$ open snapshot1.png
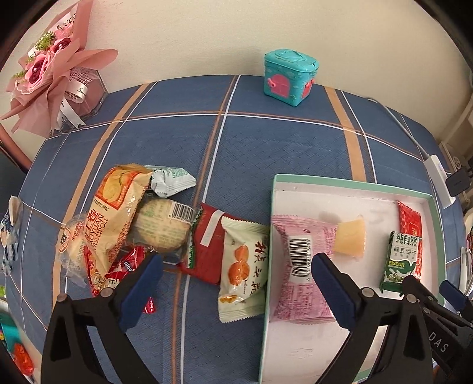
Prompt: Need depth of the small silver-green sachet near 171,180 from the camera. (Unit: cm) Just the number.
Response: 17.9

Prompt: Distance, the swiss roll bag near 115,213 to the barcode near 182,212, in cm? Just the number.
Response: 6.3

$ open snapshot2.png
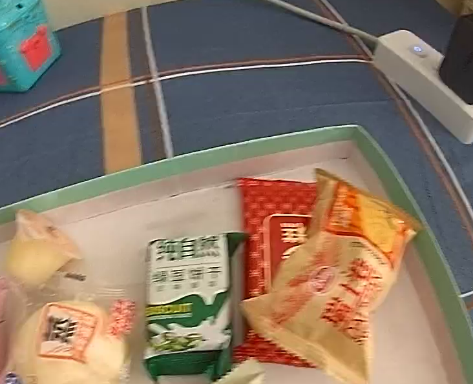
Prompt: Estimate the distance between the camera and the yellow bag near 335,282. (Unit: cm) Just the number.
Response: 16.4

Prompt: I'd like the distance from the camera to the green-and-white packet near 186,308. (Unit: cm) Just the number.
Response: 17.9

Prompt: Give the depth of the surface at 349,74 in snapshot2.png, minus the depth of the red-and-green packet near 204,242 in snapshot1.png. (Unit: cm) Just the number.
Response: 16.7

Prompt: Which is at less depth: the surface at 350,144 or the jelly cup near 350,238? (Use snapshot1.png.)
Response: jelly cup near 350,238

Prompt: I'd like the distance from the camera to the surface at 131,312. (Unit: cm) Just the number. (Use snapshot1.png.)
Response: 6.0

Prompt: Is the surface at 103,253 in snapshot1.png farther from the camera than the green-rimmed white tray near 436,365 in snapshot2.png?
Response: no

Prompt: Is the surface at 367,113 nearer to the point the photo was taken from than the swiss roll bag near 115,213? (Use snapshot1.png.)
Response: no

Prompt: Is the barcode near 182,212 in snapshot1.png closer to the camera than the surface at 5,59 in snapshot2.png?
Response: yes

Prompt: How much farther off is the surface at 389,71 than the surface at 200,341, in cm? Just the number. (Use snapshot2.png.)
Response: 16.0

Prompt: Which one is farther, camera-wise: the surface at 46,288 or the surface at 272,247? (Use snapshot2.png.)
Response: surface at 272,247

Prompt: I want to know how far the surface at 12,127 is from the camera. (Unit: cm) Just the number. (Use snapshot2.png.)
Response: 30.0

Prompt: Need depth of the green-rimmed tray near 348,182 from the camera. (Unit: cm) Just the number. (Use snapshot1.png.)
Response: 17.7

